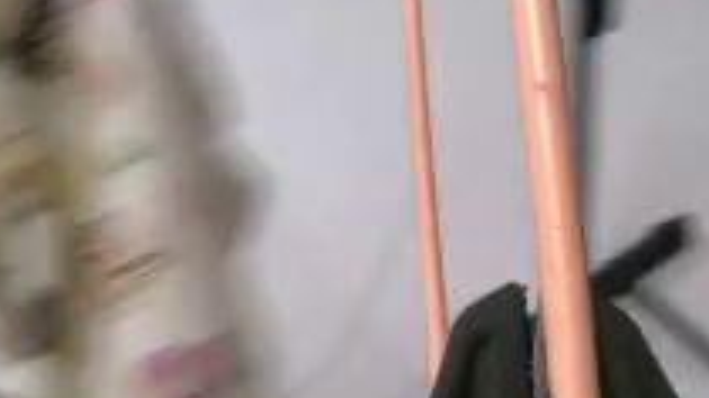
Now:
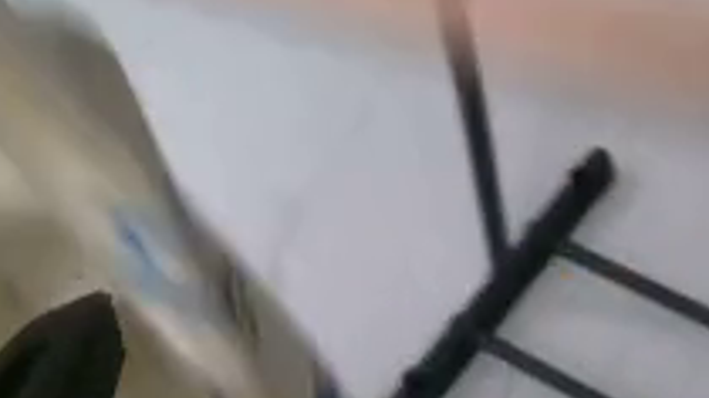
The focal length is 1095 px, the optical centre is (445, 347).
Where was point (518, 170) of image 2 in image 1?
[612, 213]
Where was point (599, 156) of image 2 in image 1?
[687, 221]
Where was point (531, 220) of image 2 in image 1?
[611, 258]
